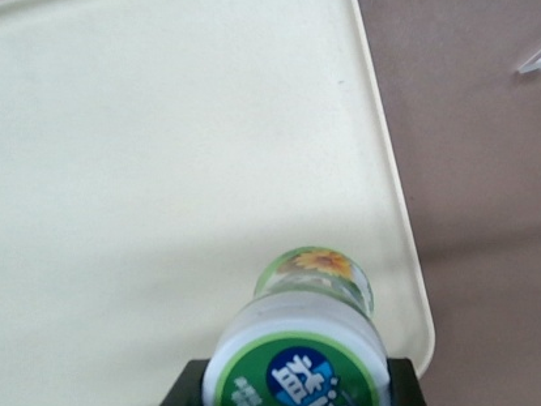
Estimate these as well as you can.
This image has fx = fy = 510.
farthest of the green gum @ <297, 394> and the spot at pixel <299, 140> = spot at pixel <299, 140>
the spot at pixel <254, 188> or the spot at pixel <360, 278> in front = spot at pixel <360, 278>
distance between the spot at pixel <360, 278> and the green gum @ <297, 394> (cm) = 7.6
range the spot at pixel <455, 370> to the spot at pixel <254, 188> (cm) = 16.1
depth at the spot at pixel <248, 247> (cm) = 29.7
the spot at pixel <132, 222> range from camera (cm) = 30.5
